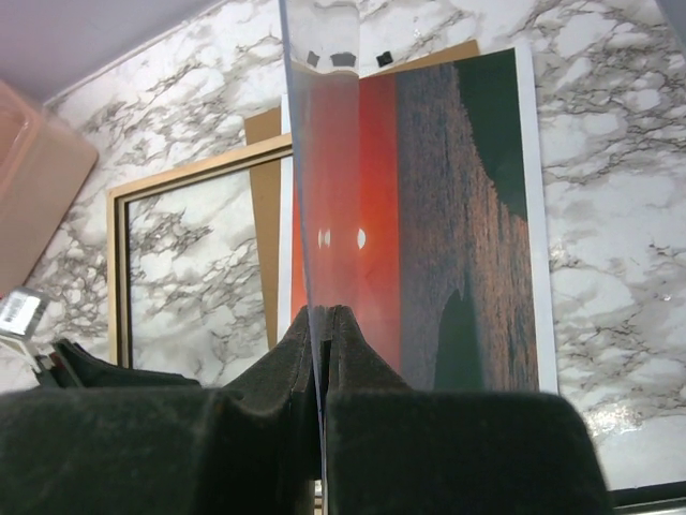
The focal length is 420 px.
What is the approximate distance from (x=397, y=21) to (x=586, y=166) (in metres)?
0.28

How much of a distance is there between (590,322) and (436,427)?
433 millimetres

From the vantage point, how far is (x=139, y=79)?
2.121 ft

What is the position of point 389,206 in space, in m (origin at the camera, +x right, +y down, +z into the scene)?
(0.050, -0.060, 0.478)

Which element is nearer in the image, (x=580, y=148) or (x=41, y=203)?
(x=580, y=148)

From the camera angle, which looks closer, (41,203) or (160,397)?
(160,397)

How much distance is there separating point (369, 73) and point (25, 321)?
441 mm

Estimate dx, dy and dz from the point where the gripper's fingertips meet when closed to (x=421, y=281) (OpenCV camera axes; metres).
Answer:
(0.088, 0.004, 0.305)

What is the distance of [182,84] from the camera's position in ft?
2.02

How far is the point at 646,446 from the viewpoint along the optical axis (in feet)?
1.22

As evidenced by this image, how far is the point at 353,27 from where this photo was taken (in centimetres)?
54.2

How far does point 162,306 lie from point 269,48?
0.38m

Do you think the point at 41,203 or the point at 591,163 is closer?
the point at 591,163

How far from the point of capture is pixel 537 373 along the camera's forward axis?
0.41 metres

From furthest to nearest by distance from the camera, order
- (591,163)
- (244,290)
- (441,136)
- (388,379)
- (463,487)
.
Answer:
(244,290) > (441,136) > (591,163) > (388,379) > (463,487)

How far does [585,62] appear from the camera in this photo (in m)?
0.43

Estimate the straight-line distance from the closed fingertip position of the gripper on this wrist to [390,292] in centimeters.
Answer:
32.0

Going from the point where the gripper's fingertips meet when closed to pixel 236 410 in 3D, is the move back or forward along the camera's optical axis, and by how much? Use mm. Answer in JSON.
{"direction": "back", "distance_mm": 108}

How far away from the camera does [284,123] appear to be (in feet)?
1.77

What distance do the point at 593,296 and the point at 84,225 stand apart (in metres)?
0.69

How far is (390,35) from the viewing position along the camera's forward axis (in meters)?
0.51

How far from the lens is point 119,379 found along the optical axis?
0.35 m

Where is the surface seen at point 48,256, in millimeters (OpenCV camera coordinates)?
(-470, -4, 658)

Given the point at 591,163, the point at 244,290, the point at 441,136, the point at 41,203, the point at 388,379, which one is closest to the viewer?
the point at 388,379

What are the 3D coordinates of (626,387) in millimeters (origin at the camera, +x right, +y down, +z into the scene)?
(258, 118, 382)

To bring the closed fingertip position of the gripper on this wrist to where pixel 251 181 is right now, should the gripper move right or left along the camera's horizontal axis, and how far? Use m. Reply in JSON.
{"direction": "left", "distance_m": 0.116}

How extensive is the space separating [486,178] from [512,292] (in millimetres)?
123
